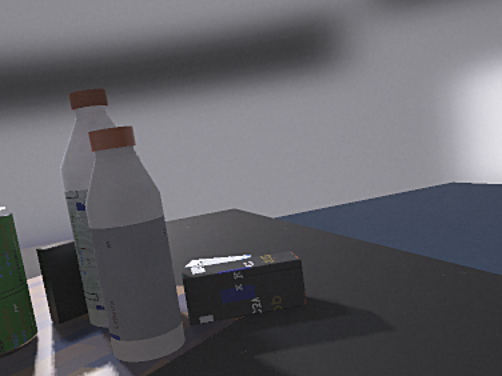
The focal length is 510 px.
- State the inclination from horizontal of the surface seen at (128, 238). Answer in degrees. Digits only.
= 90
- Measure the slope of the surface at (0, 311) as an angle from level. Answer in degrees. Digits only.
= 90
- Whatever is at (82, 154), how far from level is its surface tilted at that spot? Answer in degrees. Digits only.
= 62
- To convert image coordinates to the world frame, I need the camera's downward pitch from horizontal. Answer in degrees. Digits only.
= 6
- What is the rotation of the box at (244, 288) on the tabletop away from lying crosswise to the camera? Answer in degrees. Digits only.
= 10
